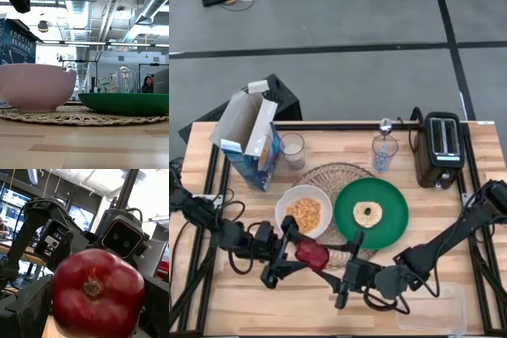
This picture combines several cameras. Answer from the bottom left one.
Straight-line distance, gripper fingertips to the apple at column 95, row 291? I estimate 2.7 cm.
